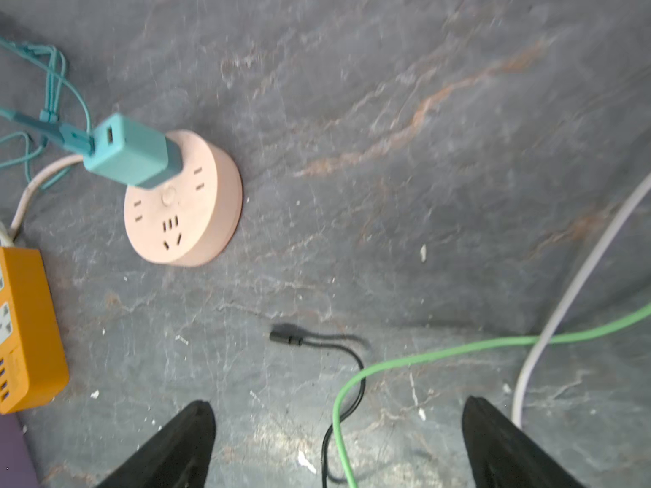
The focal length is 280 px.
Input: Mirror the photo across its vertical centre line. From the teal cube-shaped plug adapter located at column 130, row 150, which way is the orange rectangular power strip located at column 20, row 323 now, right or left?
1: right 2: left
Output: 1
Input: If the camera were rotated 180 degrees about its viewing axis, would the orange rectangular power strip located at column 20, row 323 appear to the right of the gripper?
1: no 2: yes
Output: 2
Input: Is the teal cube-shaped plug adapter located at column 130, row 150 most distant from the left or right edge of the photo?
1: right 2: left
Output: 1
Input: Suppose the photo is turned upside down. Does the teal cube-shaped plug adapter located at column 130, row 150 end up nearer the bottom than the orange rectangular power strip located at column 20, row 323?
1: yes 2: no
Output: 1
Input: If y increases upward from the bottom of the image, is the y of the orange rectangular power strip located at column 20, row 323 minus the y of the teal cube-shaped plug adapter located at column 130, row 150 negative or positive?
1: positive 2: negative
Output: 2
